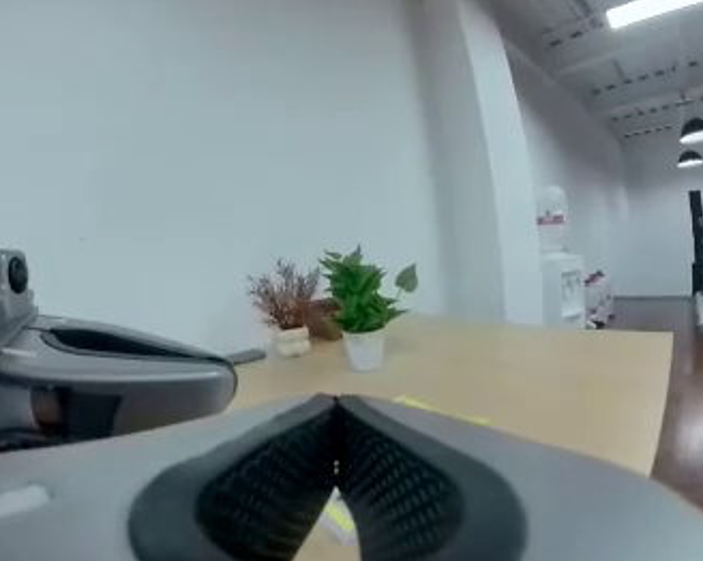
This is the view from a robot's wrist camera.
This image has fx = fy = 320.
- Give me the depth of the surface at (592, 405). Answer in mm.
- 456 mm
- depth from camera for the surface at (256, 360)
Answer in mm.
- 902 mm
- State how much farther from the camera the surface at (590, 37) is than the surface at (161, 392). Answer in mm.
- 2254 mm
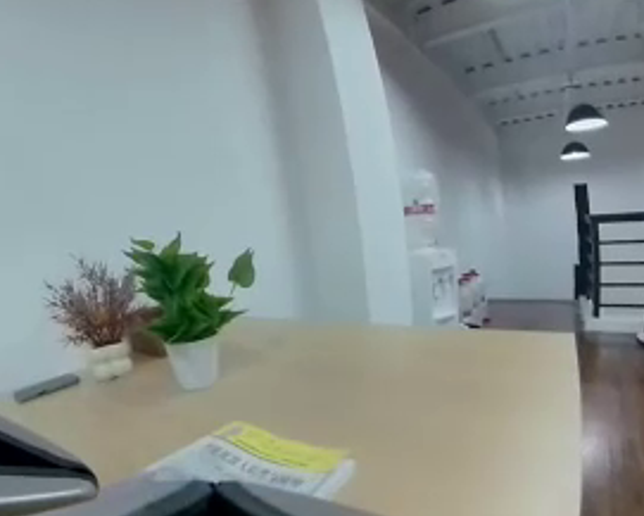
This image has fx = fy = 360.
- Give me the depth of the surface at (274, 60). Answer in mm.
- 1625 mm
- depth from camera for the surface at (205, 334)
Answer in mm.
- 610 mm
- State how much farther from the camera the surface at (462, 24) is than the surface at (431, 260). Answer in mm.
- 1055 mm
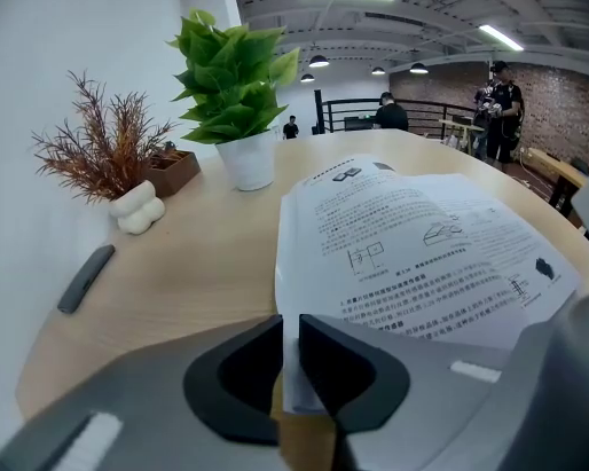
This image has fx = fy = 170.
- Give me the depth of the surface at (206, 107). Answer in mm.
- 223 mm
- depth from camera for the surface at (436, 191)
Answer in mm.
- 198 mm
